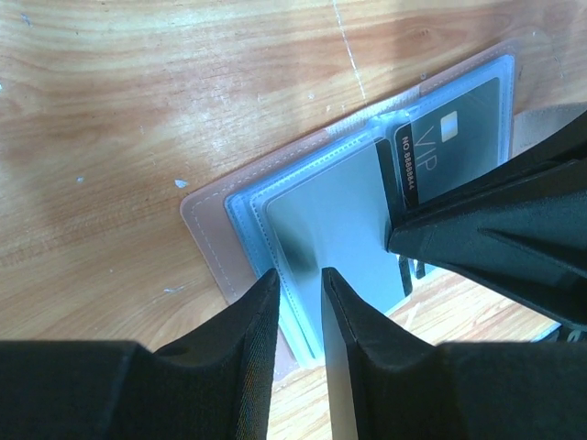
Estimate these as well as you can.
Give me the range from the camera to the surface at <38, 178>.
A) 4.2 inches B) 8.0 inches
A
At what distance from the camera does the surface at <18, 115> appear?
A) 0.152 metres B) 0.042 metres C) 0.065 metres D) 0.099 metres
D
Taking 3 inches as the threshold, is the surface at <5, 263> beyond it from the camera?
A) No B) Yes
B
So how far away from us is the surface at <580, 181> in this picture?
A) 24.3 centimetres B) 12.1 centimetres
B
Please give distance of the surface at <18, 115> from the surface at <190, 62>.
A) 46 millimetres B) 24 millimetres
A
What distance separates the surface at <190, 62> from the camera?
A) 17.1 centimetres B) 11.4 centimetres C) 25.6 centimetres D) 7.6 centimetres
B
